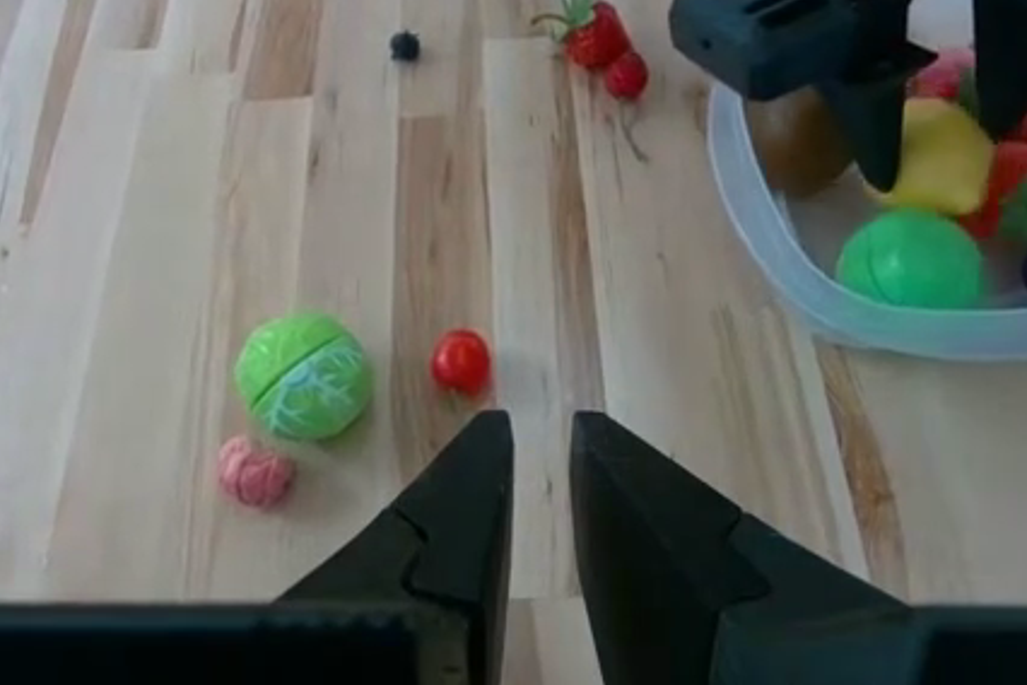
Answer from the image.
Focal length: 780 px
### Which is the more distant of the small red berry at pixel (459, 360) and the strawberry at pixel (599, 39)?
The strawberry.

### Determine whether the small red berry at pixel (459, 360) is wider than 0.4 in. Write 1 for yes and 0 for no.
1

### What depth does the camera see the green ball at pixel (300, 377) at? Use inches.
Approx. 11.0 in.

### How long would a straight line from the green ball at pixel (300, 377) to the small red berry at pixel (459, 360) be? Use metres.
Approx. 0.060 m.

